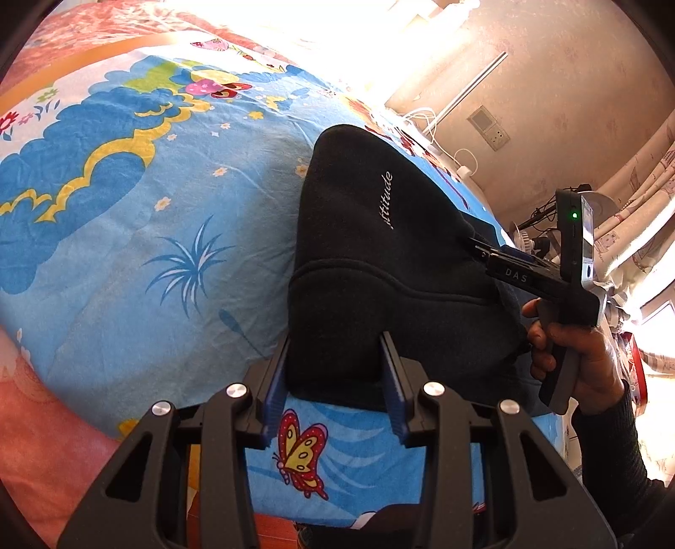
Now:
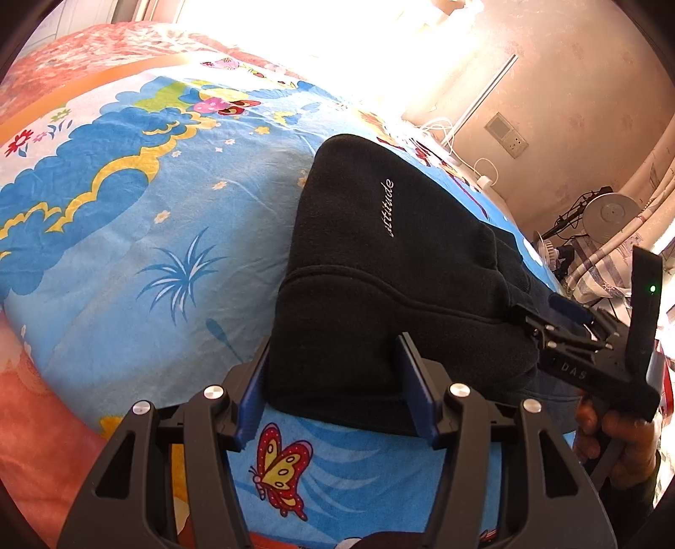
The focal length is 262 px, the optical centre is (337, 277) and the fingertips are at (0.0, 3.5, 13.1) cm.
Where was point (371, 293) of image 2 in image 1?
[378, 285]
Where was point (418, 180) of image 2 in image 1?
[412, 173]
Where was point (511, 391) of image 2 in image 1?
[494, 376]
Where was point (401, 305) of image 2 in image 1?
[404, 295]
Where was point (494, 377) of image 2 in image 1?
[481, 361]
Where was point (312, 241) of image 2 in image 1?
[321, 235]
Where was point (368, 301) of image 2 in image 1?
[376, 290]
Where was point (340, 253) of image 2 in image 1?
[348, 246]
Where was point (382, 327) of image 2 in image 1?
[389, 316]
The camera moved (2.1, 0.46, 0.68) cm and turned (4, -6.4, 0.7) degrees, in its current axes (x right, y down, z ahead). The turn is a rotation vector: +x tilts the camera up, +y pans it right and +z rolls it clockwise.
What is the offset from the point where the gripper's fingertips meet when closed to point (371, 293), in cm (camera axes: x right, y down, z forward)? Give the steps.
In image 1: (378, 285)
Lens distortion: small
With the camera's turn undone = (378, 285) rotated by (-4, 6.4, -0.7) degrees = (409, 303)
Shift in x = 409 − 371 = 38 px
Pixels from centre = 409 − 337 = 72 px
Depth = (focal length × move right − pixels from centre × move ahead) / shift = (262 × 2.1 − 72 × 0.68) / 38 = (550.2 − 48.96) / 38 = 501.24 / 38 = 13.2 cm
Right of the camera = (x − centre x) × depth / focal length = (371 − 337) × 13.2 / 262 = 1.7 cm
Down from the camera = (y − centre y) × depth / focal length = (293 − 277) × 13.2 / 262 = 0.8 cm
Offset = (right, down, depth) − fingertips = (1.7, 0.8, 13.2) − (0.0, 3.5, 13.1) = (1.7, -2.7, 0.1) cm
Between the fingers? no
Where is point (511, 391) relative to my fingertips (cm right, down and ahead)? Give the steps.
In image 1: (494, 376)
Lens distortion: too large to triangulate
Estimated depth ≈ 15.0 cm
Right of the camera ≈ 13.0 cm
Down from the camera ≈ 8.6 cm
Offset = (right, down, depth) − fingertips = (13.0, 8.6, 15.0) − (0.0, 3.5, 13.1) = (13.0, 5.1, 1.9) cm
Between the fingers? no
